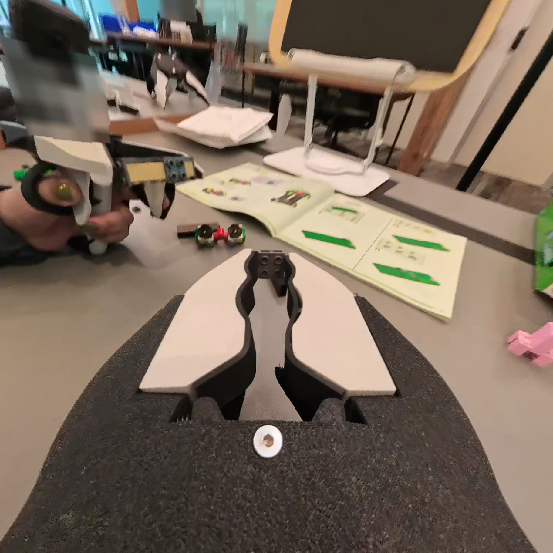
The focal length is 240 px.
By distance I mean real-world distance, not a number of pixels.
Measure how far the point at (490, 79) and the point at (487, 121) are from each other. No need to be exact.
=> 15in
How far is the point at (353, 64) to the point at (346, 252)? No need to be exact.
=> 12in
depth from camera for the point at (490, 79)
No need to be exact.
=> 100in
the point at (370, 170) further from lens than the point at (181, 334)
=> yep
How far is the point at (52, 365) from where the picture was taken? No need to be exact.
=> 6in
